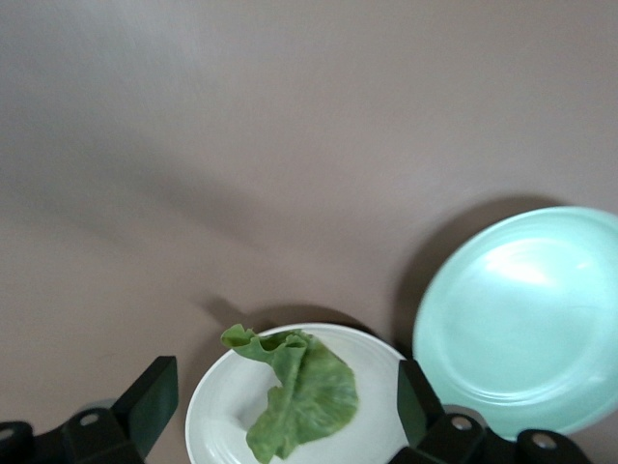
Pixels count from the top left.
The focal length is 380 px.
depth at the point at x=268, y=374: 309 mm
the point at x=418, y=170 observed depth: 282 mm
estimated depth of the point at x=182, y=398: 319 mm
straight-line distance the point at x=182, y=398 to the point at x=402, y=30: 337 mm
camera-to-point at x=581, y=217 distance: 273 mm
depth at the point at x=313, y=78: 263 mm
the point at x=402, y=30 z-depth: 258 mm
